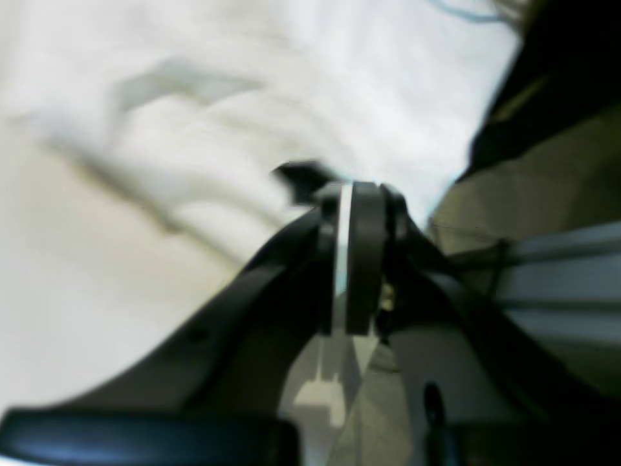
Operator: Pixel (18, 319) is how far from the camera? Roughly is fine.
Robot: From the viewpoint of this photo, pixel (18, 319) is 190 mm away.
Operator: Pixel (63, 281) is how far from the camera? Roughly is fine.
Robot: From the viewpoint of this photo, pixel (63, 281) is 196 mm away.
Operator: Pixel (41, 373) is how far from the camera? Roughly is fine.
Robot: From the viewpoint of this photo, pixel (41, 373) is 190 mm away.
Operator: Pixel (79, 336) is how far from the camera? Roughly is fine.
Robot: From the viewpoint of this photo, pixel (79, 336) is 195 mm away.
Operator: Pixel (118, 344) is how far from the camera? Roughly is fine.
Robot: From the viewpoint of this photo, pixel (118, 344) is 198 mm away.
